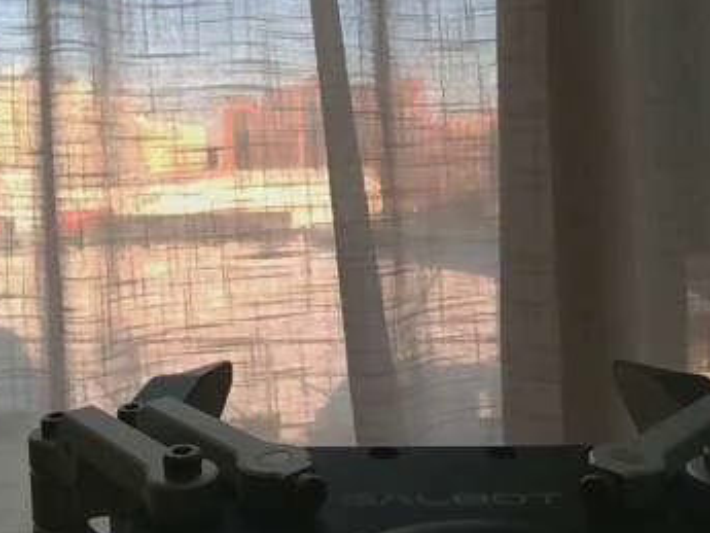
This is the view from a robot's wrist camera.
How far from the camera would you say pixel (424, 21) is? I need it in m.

1.576

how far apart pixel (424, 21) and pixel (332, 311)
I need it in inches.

24.1

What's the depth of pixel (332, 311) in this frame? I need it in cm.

167.1

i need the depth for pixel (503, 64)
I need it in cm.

153.3

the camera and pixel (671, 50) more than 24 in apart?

yep

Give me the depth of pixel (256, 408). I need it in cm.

170.5

